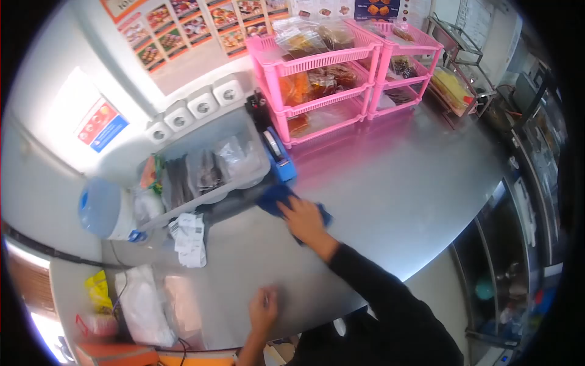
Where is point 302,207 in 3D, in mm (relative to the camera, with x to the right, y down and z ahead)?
(40, 53, 479)

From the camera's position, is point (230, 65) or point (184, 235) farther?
point (184, 235)

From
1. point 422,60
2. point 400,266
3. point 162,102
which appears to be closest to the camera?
point 162,102

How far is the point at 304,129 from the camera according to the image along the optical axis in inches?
24.76

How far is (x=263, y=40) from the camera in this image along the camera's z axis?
0.396 meters

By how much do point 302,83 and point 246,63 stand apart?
18.3 cm

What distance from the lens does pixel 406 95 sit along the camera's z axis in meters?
0.585

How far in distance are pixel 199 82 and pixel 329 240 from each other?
1.831 ft

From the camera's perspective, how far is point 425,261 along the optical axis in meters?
0.465

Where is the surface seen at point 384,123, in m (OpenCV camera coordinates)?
(0.392, -0.253, 0.650)

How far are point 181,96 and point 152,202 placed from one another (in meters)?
0.374

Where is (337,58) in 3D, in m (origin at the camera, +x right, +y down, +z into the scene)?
(0.118, -0.297, 0.349)

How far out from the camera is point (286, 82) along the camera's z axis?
45.3 cm

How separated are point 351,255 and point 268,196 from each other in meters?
0.283

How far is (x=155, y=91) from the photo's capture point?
0.386 m

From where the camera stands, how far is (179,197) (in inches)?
21.88

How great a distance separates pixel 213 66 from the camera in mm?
421

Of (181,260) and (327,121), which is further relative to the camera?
(327,121)

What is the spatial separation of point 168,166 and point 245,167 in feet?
1.087

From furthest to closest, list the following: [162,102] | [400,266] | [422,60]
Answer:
[422,60], [400,266], [162,102]

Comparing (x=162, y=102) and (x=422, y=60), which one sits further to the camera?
(x=422, y=60)

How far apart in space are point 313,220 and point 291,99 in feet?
1.059

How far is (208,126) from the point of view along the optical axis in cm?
65.0
